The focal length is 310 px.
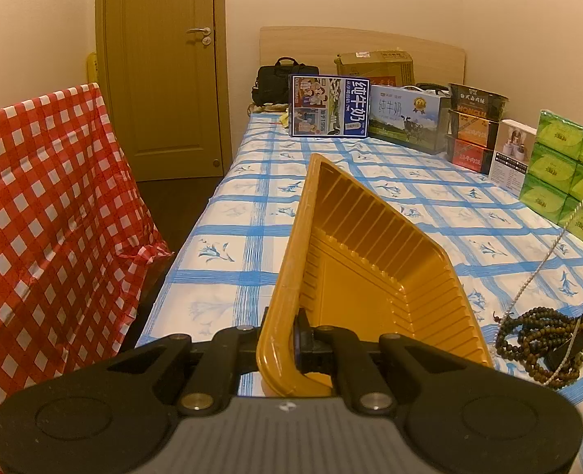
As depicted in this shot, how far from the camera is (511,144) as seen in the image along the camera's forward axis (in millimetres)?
644

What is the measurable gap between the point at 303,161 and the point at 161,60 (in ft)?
5.063

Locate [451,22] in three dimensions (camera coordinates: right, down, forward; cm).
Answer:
(107.0, -142.7, 144.0)

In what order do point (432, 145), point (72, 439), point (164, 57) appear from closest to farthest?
point (72, 439) → point (432, 145) → point (164, 57)

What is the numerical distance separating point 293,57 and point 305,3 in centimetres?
38.8

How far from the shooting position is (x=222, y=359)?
2.98 inches

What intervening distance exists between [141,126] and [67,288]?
68.06 inches

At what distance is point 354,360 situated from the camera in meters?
0.078

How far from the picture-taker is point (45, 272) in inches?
15.99

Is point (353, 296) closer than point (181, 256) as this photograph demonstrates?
Yes

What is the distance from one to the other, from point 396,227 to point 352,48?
1685mm

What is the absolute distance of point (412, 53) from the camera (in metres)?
1.569

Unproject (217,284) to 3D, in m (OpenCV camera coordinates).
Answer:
(-0.090, 0.058, 0.362)

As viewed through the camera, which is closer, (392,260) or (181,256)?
(392,260)

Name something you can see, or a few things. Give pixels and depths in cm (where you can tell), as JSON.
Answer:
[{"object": "red checked cover", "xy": [41, 209], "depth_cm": 42.1}, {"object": "closed door", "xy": [164, 82], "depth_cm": 169.7}, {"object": "necklace", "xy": [540, 262]}, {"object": "yellow plastic tray", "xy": [360, 275], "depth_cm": 32.5}]

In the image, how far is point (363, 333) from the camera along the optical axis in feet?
0.817

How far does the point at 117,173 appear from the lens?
693mm

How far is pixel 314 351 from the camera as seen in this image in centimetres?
9.5
